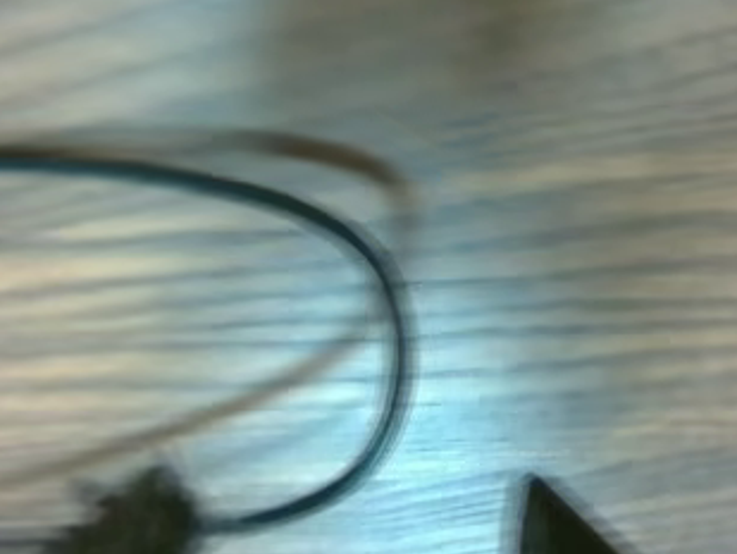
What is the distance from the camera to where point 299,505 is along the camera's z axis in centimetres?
18.7

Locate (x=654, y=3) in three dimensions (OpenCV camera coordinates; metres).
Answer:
(0.047, -0.045, 0.124)

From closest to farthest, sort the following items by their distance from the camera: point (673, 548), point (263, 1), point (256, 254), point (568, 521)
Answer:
point (568, 521)
point (263, 1)
point (256, 254)
point (673, 548)

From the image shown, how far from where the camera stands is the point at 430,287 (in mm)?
154

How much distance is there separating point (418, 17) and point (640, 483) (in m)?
0.115

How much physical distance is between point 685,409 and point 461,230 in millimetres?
64

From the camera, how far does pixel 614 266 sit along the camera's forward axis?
14.9 centimetres

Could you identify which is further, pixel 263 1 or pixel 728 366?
pixel 728 366

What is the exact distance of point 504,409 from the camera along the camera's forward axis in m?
0.169

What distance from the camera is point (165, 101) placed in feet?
0.451

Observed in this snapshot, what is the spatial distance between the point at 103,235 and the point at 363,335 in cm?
5.6

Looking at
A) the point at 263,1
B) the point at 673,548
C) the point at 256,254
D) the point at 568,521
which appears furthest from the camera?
the point at 673,548

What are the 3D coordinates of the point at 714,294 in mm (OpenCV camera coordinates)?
(67, 3, 151)

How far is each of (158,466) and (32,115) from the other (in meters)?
0.087

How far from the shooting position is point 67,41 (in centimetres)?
13.3

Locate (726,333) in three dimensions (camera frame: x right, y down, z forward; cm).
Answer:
(7.1, 1.1, 15.6)

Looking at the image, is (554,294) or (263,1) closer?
(263,1)

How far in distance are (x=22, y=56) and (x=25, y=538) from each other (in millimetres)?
126

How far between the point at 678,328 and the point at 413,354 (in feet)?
0.174

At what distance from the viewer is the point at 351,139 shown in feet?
0.457

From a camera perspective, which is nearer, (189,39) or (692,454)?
(189,39)

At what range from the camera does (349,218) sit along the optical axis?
14.7cm

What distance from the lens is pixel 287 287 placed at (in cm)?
15.6
